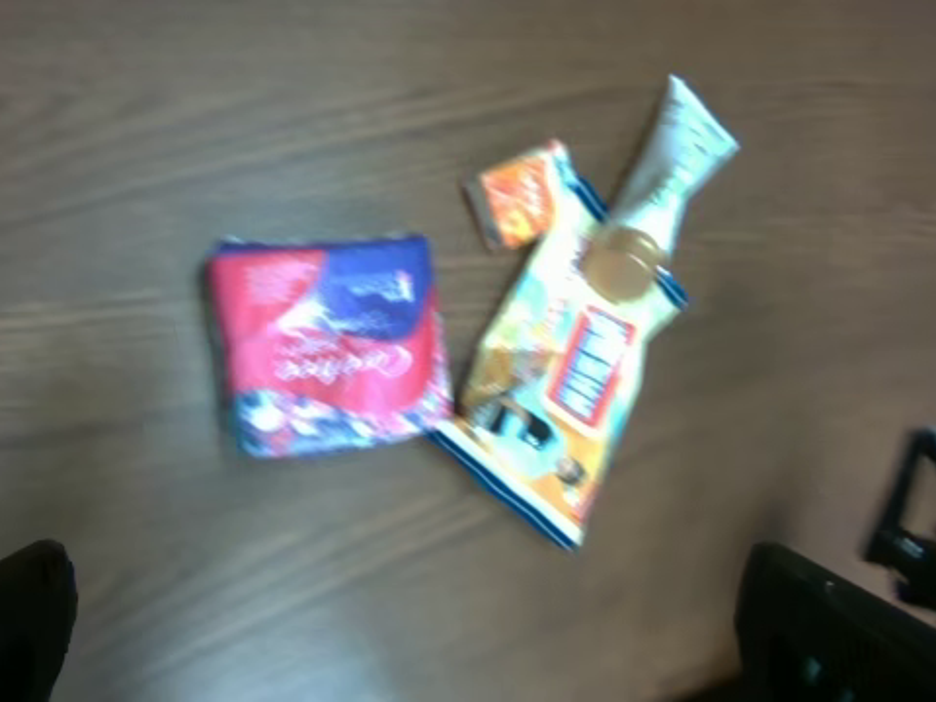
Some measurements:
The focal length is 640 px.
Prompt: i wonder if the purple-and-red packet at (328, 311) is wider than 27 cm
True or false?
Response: false

